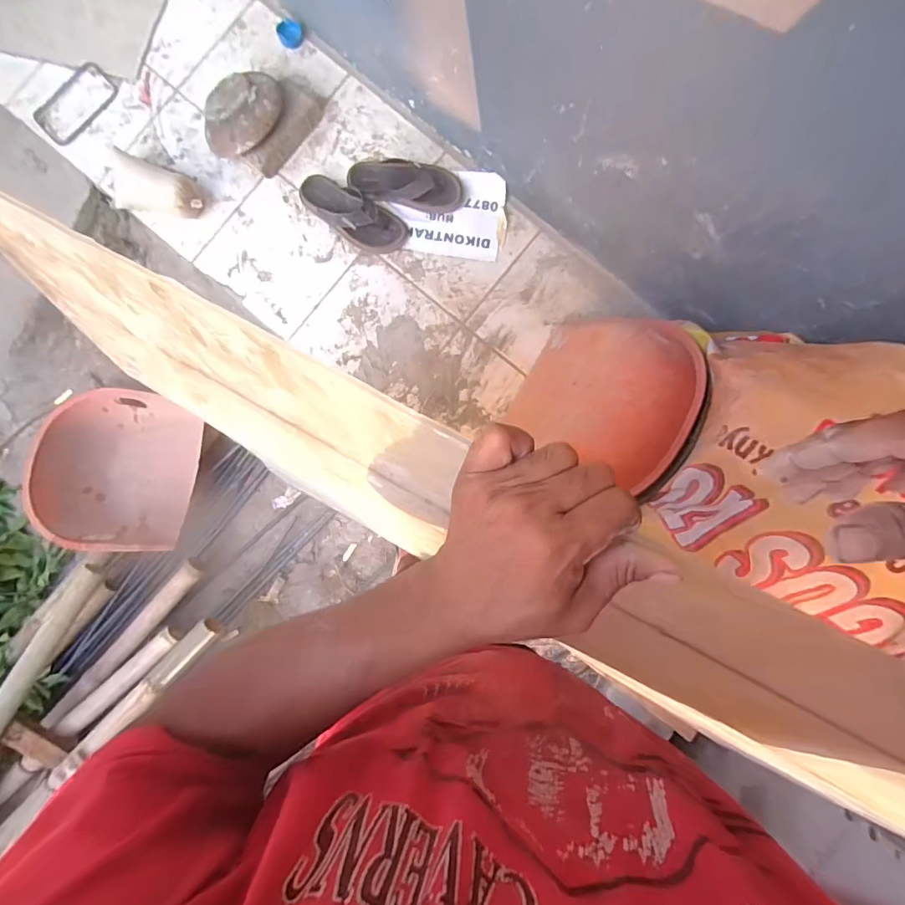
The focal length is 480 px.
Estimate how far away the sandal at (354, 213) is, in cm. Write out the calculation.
Opposite edges: (303, 181), (402, 247)
Physical size ≈ 28.2 cm
Apparent size = √((402 - 303)² + (247 - 181)²) = 119 px
Distance = focal length × physical size / apparent size = 480 × 28.2 / 119 = 113.7 cm
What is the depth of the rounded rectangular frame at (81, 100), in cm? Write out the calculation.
Opposite edges: (47, 136), (108, 75)
Physical size ≈ 21.6 cm
Apparent size = √((108 - 47)² + (136 - 75)²) = 86 px
Distance = focal length × physical size / apparent size = 480 × 21.6 / 86 = 120.6 cm
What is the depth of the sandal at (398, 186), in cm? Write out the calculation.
Opposite edges: (347, 173), (464, 195)
Physical size ≈ 28.3 cm
Apparent size = √((464 - 347)² + (195 - 173)²) = 119 px
Distance = focal length × physical size / apparent size = 480 × 28.3 / 119 = 114.2 cm
